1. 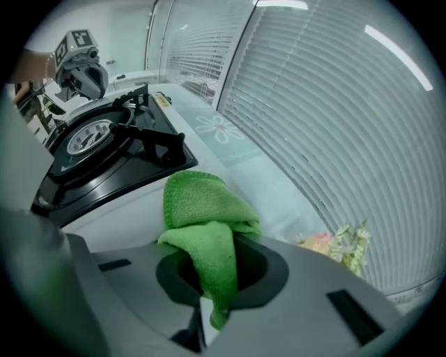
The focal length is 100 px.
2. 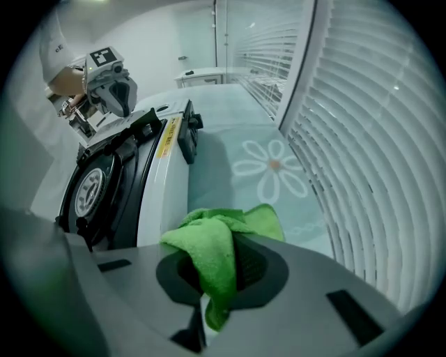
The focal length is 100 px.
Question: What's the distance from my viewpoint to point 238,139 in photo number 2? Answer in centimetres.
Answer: Maybe 22.9 cm.

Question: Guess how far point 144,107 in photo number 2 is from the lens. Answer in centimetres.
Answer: About 36.8 cm.

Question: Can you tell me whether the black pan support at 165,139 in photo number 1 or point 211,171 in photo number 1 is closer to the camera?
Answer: The black pan support at 165,139 in photo number 1.

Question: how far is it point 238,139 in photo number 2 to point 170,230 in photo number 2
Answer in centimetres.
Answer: Straight line: 21.4 cm.

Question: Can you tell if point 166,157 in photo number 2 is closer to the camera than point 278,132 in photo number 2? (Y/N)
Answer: Y

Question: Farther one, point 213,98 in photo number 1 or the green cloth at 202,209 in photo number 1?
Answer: Point 213,98 in photo number 1 sits farther back.

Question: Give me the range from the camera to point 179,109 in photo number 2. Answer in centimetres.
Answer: 14.8 cm.

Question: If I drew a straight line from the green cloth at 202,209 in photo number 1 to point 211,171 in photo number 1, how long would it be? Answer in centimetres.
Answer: It comes to 3.6 cm.

